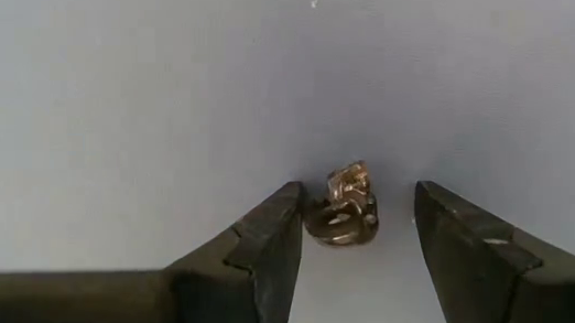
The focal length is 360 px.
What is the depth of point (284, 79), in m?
0.094
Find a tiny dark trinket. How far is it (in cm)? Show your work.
Position in the image: (340, 214)
Opposite edges: (329, 174), (349, 245)
Size in the image = sqrt((349 - 329)^2 + (245 - 174)^2) = 74 px
Physical size: about 2.0 cm
Depth = focal length * physical size / size in the image = 360 * 2.0 / 74 = 9.7 cm
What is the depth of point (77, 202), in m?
0.110
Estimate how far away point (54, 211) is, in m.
0.111
